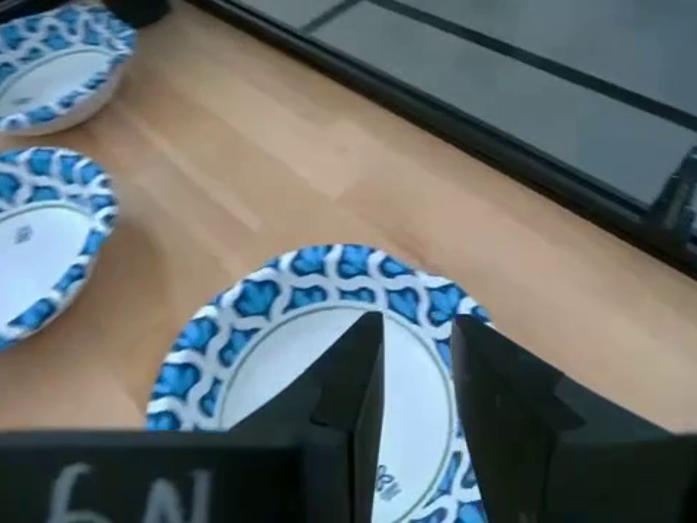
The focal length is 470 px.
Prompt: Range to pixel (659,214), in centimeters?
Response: 28 cm

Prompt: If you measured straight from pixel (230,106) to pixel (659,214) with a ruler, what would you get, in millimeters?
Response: 363 mm

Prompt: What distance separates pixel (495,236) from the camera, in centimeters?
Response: 32 cm

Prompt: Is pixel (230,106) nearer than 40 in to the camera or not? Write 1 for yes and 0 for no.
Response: 1

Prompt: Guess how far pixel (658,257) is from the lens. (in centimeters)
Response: 29 cm

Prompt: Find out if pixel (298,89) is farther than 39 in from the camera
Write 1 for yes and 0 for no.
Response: 0

